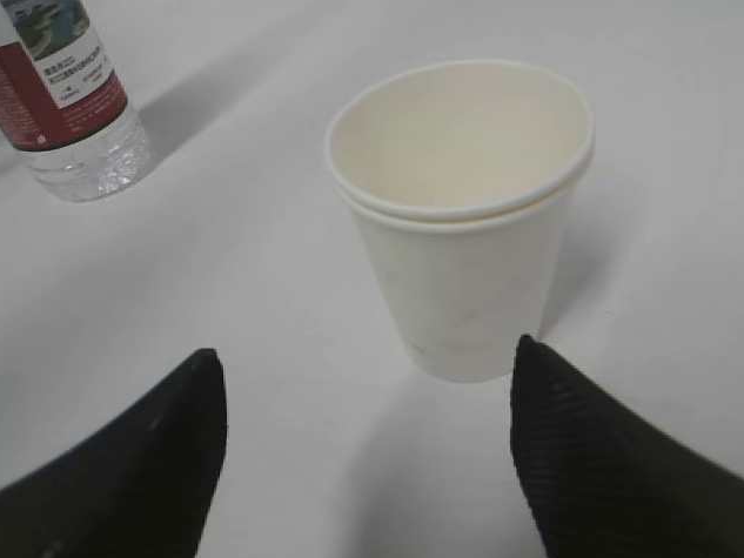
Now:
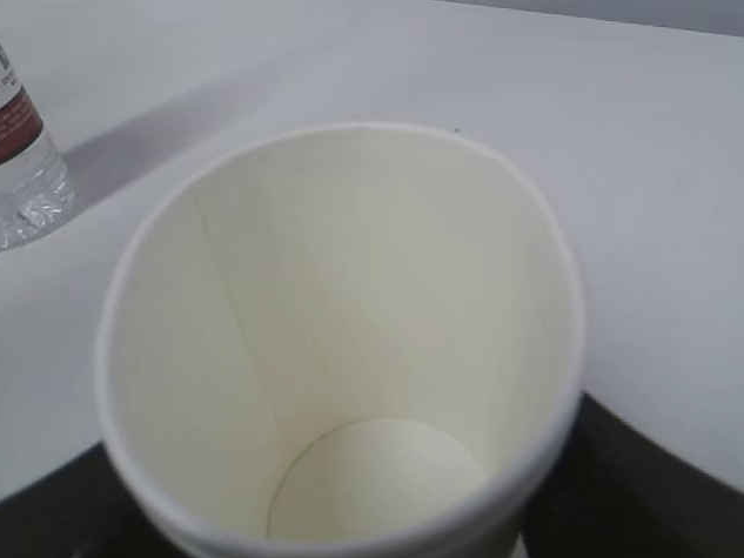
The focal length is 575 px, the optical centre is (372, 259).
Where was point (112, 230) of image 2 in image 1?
[190, 175]
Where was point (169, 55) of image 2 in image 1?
[180, 34]
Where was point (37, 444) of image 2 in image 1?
[197, 308]
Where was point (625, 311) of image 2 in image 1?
[577, 184]
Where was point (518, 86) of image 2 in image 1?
[484, 38]
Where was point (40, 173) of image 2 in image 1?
[129, 134]
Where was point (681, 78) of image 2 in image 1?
[607, 22]
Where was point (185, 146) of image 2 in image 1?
[224, 108]
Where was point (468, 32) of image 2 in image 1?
out of view
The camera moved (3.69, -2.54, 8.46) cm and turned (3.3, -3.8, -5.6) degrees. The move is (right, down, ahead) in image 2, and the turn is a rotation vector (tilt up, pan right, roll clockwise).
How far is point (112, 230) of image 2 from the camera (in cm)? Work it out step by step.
In image 1: (190, 175)
Lens distortion: small
Without the rotation = (190, 175) rotated by (-3.3, 3.8, 5.6) degrees = (239, 195)
Shift in x = 239 - 112 = 127 px
Pixels from centre = 239 - 372 = -133 px
Depth = (focal length * move right - pixels from centre * move ahead) / shift = (575 * 3.69 - (-133) * 8.46) / 127 = (2121.75 - (-1125.18)) / 127 = 3246.93 / 127 = 25.6 cm
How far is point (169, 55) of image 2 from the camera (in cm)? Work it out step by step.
In image 1: (180, 34)
Lens distortion: small
Without the rotation = (180, 34) rotated by (-3.3, 3.8, 5.6) degrees = (245, 60)
Shift in x = 245 - 169 = 76 px
Pixels from centre = 245 - 372 = -127 px
Depth = (focal length * move right - pixels from centre * move ahead) / shift = (575 * 3.69 - (-127) * 8.46) / 76 = (2121.75 - (-1074.42)) / 76 = 3196.17 / 76 = 42.1 cm
